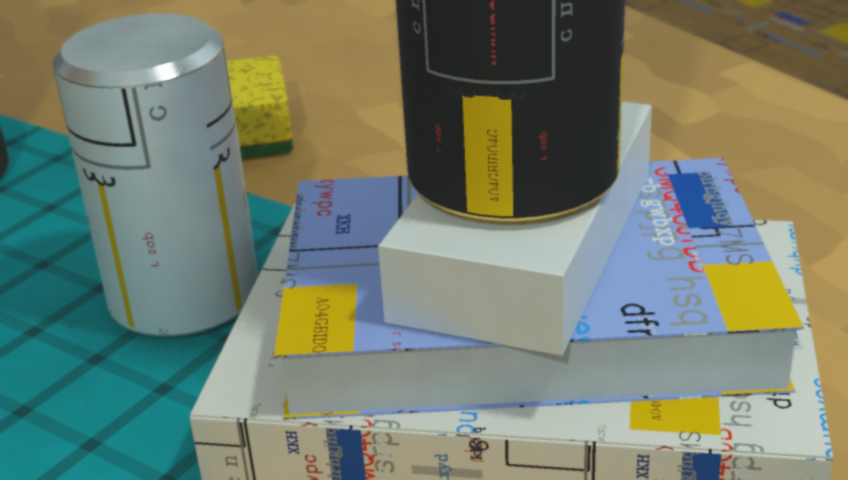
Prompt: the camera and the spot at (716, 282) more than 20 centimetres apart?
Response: Yes

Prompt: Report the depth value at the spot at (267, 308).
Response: About 48.1 centimetres

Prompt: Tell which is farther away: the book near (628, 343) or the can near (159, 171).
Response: The can

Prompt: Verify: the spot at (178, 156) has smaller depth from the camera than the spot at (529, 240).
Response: No

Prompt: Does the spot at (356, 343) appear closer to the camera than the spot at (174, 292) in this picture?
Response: Yes

